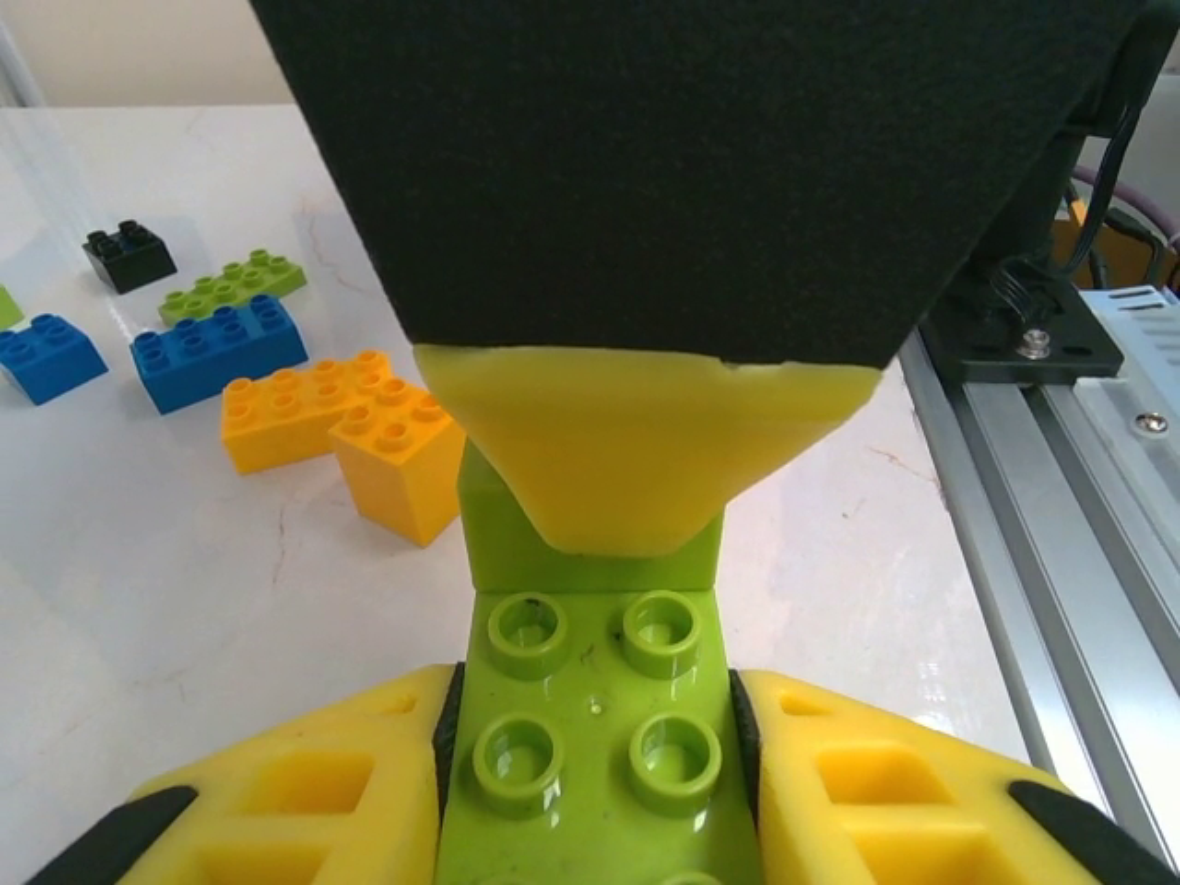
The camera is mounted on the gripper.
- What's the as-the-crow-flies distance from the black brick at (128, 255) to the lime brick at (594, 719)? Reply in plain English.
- The distance separating the black brick at (128, 255) and the lime brick at (594, 719) is roughly 0.397 meters.
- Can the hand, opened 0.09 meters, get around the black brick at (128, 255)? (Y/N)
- Y.
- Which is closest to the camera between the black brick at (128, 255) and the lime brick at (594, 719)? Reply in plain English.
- Of the black brick at (128, 255) and the lime brick at (594, 719), the one in front from the camera's view is the lime brick.
